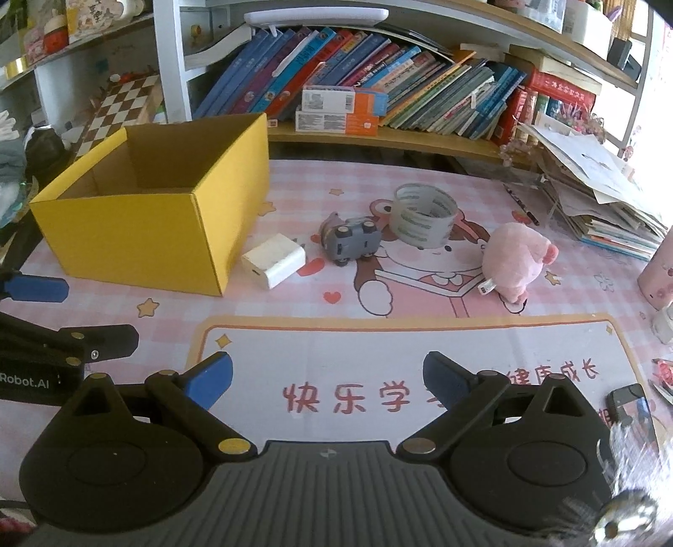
Right or left: which way would the open yellow cardboard box near (139, 235) need to move to be horizontally centred in the frame?
Answer:
right
In this photo, which way must the grey toy car near (351, 244) travel vertically to reach the bookshelf near (378, 75): up or down?
Answer:
up
left or right: which way does the open yellow cardboard box near (139, 235) go to reach the grey toy car near (351, 244)?
Answer:
right
